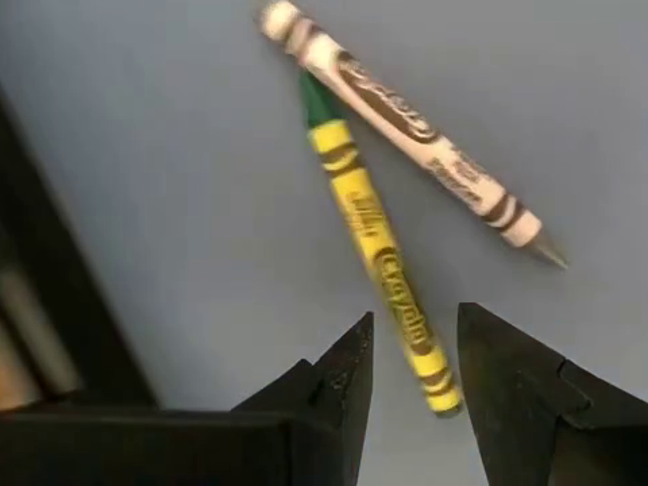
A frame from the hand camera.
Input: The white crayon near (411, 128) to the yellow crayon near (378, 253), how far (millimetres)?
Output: Estimated: 30 millimetres.
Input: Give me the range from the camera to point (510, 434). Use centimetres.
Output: The camera is 7.0 centimetres from point (510, 434).
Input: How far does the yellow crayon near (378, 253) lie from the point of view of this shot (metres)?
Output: 0.107 metres, roughly.
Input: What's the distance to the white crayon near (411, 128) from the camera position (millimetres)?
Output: Estimated at 97 millimetres.
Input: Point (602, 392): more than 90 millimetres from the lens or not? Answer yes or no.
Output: no
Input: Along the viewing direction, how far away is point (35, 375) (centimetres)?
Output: About 12.0 centimetres.
